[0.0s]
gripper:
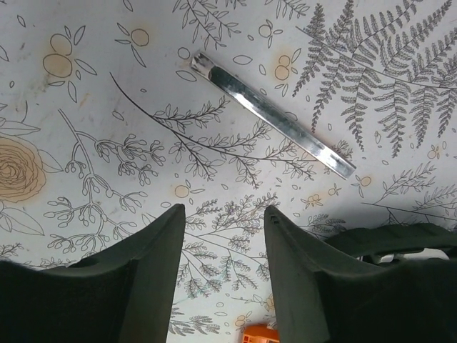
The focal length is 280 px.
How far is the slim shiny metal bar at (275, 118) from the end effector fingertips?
6.3 cm

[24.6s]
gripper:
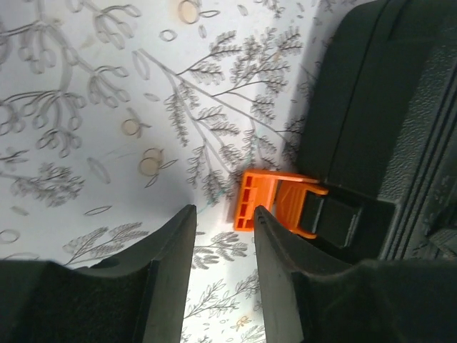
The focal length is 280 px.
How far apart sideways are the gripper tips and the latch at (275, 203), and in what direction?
right by 3.2 cm

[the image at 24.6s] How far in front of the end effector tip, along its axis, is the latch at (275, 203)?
1.7 cm

